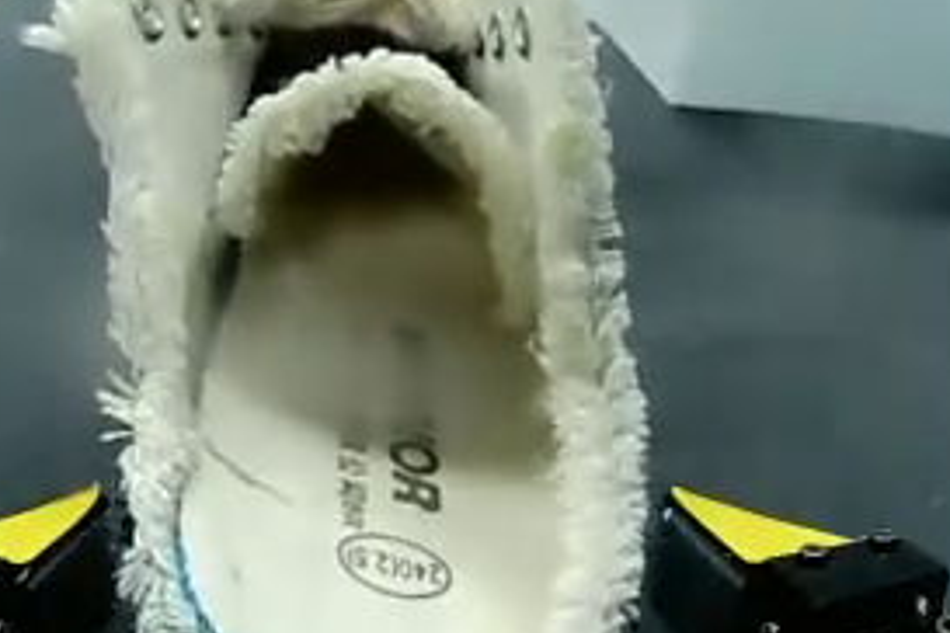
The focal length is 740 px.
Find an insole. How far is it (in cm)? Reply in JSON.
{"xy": [370, 533], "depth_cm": 10.2}
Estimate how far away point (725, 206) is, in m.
0.250
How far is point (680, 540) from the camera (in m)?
0.092
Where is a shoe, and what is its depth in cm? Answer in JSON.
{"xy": [377, 398], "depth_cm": 13.1}
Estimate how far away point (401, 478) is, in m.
0.115
